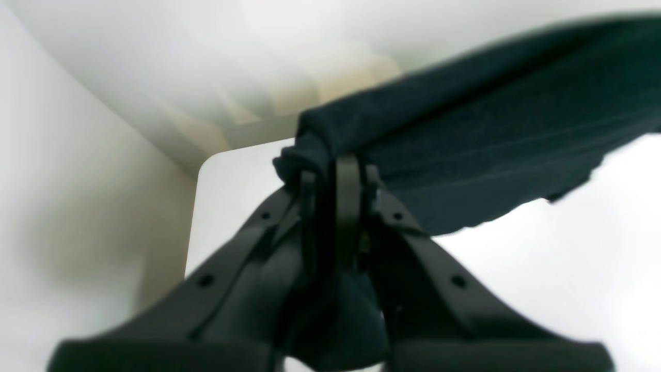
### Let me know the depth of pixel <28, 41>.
43.0 cm

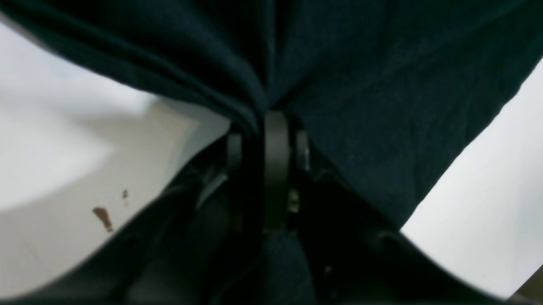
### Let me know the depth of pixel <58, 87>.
8.7 cm

